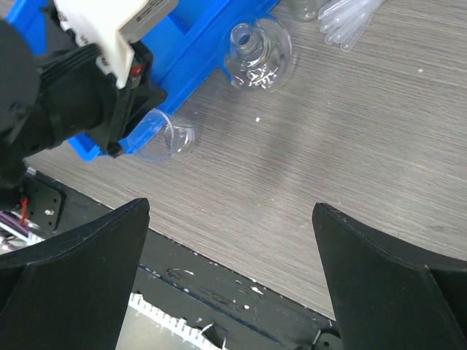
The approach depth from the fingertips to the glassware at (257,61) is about 20.7 cm.
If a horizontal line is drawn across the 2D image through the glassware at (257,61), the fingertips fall below it.
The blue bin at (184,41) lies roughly 19.1 cm from the fingertips.
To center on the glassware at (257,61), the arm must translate right.
